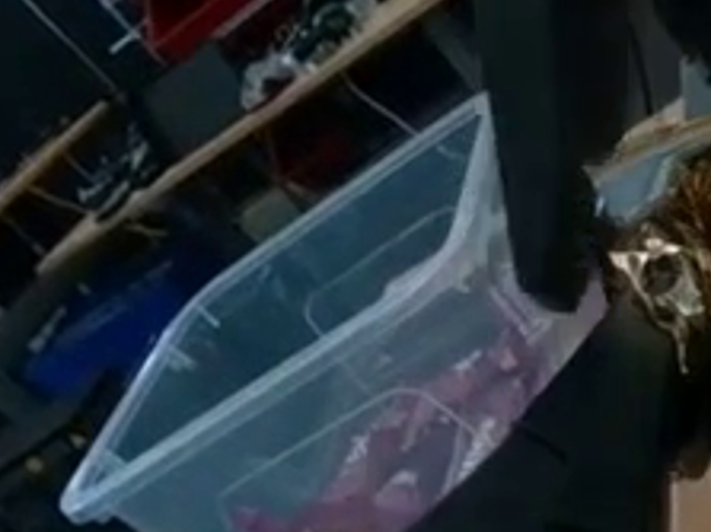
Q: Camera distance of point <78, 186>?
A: Point <78, 186> sits about 144.2 inches away.
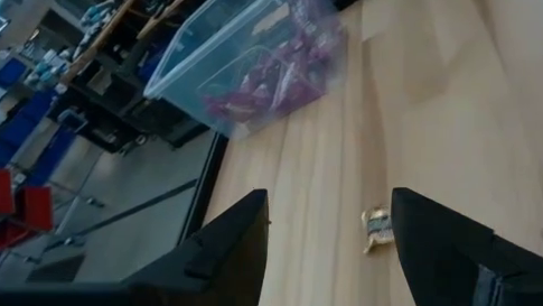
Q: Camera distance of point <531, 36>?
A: Point <531, 36> sits about 11.2 inches away.
